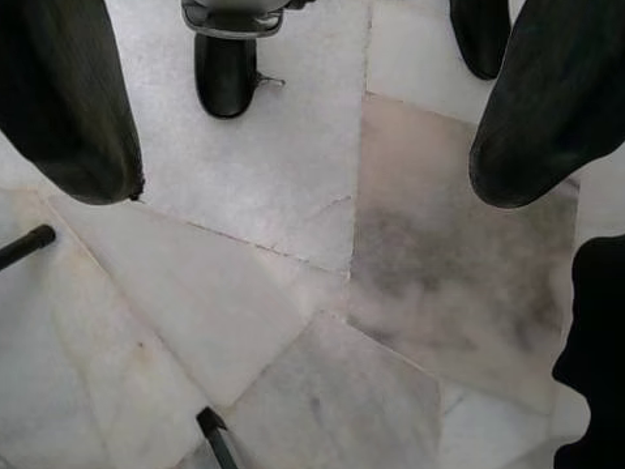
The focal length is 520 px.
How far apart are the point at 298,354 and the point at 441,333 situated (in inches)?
7.55

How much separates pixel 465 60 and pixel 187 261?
0.419 m

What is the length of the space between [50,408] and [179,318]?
0.190 meters

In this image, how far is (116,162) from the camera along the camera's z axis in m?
0.085

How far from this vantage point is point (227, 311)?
63.7 centimetres

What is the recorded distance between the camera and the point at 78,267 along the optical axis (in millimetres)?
604

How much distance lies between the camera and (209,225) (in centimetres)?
62.1

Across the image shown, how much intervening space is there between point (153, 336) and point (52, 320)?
0.118 m

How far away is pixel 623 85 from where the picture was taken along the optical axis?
66mm

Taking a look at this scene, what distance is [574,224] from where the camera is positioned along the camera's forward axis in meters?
0.706

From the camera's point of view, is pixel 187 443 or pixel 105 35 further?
pixel 187 443

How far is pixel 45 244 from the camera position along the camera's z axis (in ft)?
1.928

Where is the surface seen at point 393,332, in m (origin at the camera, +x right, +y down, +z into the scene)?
(0.104, 0.127, 0.678)

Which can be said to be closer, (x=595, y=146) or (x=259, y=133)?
(x=595, y=146)

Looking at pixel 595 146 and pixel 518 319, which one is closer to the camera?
pixel 595 146

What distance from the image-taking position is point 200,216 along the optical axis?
2.026ft

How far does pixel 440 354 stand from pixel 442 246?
0.476 feet

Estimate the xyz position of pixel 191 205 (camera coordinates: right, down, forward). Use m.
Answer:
(-0.144, -0.034, 0.614)

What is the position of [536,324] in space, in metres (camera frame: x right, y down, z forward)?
(0.306, 0.123, 0.717)

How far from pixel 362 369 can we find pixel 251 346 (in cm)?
14.7

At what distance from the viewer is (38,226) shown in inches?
23.12
